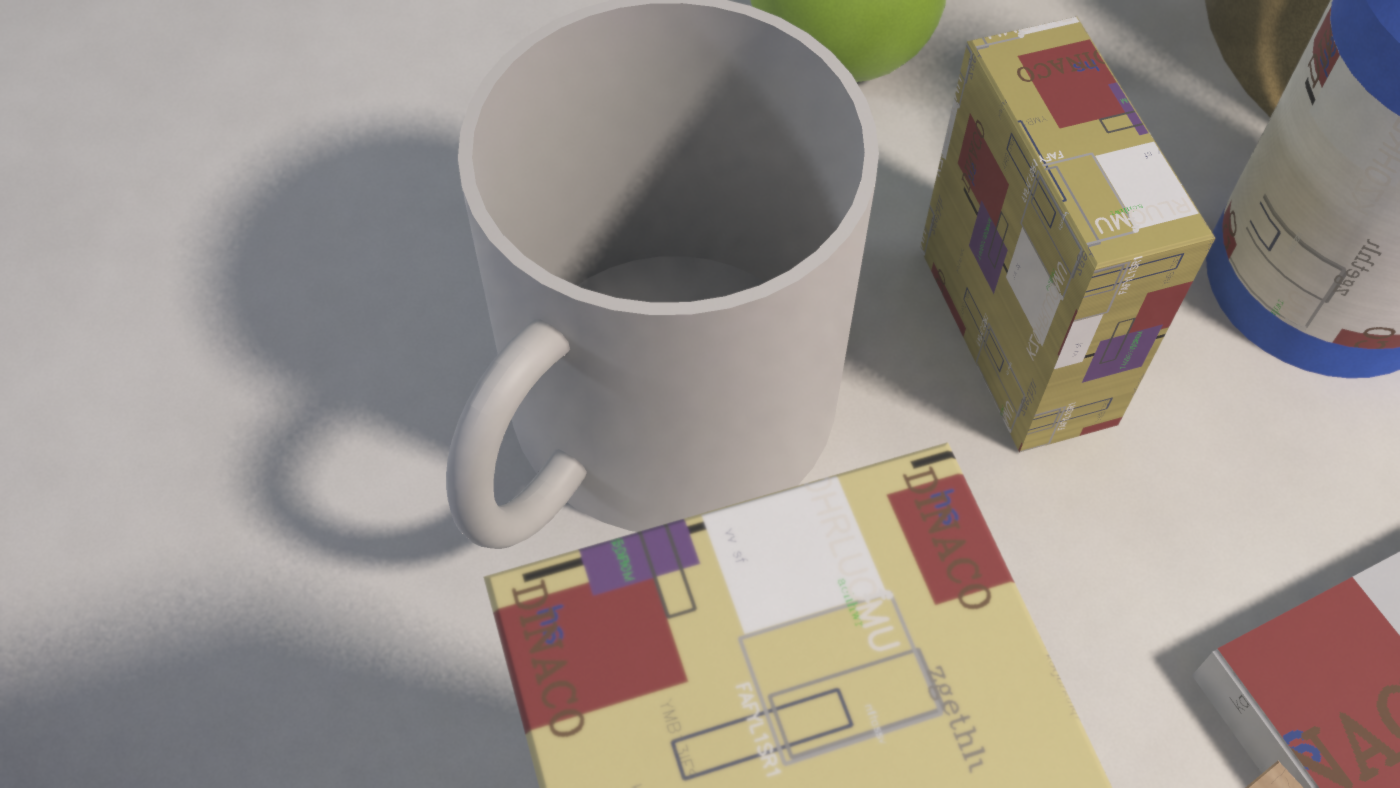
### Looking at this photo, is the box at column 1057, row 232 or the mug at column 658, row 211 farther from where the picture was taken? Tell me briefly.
The mug, I'd say.

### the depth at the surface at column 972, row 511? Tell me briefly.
Estimated at 18.0 centimetres.

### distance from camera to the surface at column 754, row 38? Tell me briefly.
Roughly 32.6 centimetres from the viewpoint.

